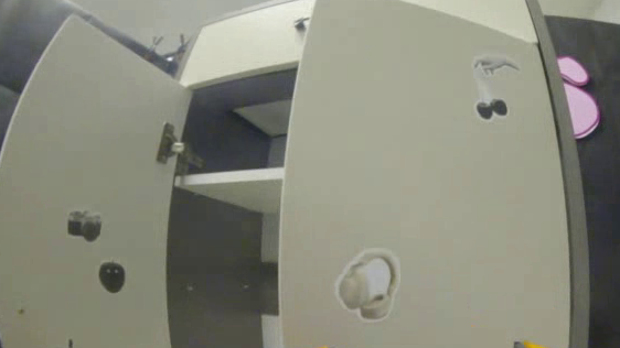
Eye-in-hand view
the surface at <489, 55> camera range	12 inches
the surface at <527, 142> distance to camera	11 inches
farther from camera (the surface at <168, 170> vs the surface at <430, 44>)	The surface at <168, 170>
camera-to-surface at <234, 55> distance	19 inches
